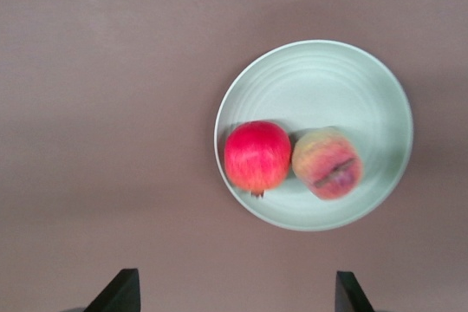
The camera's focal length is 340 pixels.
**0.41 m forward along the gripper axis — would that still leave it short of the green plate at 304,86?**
No.

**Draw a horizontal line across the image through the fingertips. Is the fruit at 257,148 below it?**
No.

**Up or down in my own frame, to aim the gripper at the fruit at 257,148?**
up

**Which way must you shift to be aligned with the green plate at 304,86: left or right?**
right

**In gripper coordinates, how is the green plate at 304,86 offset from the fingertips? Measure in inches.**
right: 2.4, then up: 4.5, then forward: 9.4

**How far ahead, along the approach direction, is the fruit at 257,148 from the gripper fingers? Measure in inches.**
7.5

